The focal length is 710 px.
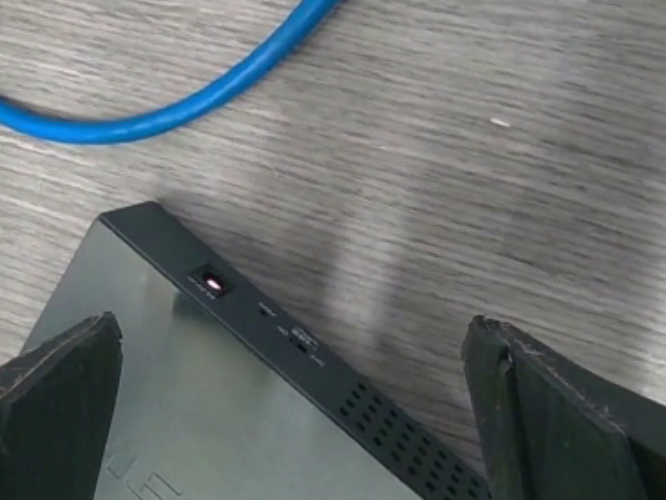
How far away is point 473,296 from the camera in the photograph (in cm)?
16.6

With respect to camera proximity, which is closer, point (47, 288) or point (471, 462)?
point (471, 462)

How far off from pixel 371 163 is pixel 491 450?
68 millimetres

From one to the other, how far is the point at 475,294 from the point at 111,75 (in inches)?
4.24

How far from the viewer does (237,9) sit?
16.9 cm

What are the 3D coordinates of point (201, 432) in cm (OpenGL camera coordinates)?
(-3.1, -4.3, -16.6)

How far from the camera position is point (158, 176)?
0.18m

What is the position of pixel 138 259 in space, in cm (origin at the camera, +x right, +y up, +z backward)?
(-4.5, -0.2, -16.2)

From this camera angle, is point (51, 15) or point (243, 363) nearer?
point (243, 363)

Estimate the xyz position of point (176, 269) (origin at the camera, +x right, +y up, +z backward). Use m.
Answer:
(-0.037, -0.004, -0.164)

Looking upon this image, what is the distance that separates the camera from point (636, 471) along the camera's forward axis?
0.266 ft

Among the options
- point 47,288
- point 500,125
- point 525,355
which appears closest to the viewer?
point 525,355

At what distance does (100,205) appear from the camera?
191 mm

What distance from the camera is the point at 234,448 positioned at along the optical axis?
0.16m

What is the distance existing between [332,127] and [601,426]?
0.10m

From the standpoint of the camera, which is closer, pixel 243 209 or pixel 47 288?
pixel 243 209

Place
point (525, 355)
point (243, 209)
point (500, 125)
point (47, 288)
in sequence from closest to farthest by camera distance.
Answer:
point (525, 355), point (500, 125), point (243, 209), point (47, 288)

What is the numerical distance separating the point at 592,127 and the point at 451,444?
0.08 m

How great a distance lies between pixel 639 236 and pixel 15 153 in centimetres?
16.3

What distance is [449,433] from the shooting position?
0.17 metres

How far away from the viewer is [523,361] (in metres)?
0.12

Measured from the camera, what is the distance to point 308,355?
0.557ft

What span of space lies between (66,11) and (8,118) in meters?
0.03
